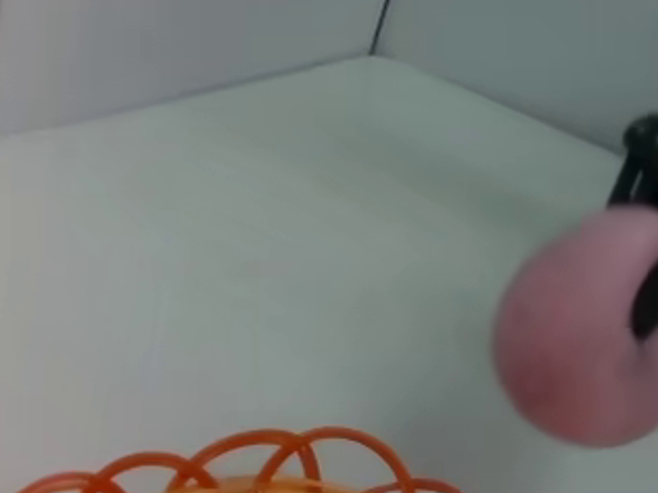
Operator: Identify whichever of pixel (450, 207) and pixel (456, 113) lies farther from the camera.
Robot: Farther: pixel (456, 113)
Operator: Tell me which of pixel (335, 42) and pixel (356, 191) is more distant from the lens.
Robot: Pixel (335, 42), by depth.
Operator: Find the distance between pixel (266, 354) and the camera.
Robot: Its depth is about 48.3 cm.
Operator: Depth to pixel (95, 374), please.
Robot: 44.3 cm, roughly.
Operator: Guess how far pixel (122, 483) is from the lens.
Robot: Roughly 39.2 cm from the viewpoint.
